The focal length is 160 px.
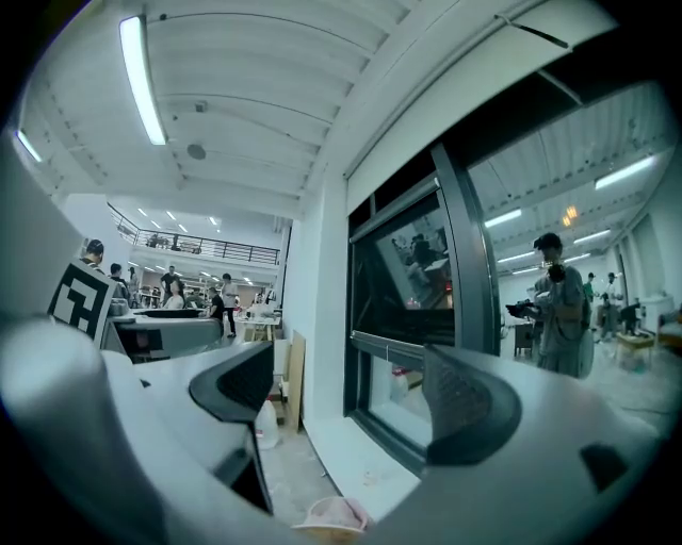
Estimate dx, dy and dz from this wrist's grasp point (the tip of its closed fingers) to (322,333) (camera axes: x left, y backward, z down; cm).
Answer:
(17.4, -98.4, 40.7)

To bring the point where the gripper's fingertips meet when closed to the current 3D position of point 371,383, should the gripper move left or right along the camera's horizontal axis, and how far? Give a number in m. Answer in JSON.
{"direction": "right", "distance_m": 0.202}

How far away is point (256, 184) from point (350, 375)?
98.93 inches

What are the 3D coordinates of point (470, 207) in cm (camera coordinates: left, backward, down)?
(-52.3, -55.7, -26.7)

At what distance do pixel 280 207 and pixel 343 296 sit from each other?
1753mm

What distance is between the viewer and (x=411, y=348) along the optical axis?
28.27 inches

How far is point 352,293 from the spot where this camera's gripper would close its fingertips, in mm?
1136

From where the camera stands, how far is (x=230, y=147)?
1265mm

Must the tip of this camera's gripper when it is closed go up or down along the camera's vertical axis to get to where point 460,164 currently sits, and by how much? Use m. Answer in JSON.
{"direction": "up", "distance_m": 0.611}

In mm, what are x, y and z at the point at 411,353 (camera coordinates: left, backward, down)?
(-316, -702, 416)

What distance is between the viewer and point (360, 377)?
1.13 meters

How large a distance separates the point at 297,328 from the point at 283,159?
1.88 meters

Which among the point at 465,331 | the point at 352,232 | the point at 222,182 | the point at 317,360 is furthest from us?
the point at 222,182

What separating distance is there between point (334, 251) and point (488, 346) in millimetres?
1114

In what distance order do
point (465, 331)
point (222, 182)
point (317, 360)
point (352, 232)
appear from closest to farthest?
1. point (465, 331)
2. point (317, 360)
3. point (352, 232)
4. point (222, 182)

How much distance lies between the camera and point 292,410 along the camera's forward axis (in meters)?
1.28

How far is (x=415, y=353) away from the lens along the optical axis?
687 mm

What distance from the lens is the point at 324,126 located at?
3.762ft

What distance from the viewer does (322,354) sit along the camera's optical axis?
105.9 centimetres

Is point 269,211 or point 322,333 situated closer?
point 322,333

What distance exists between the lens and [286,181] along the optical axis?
1863 mm

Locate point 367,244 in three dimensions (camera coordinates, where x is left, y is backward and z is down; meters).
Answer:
(-0.160, -1.293, -0.208)

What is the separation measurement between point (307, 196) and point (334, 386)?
7.571ft

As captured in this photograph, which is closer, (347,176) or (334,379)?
(334,379)

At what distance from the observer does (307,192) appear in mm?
2073

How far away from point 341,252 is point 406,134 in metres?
1.01
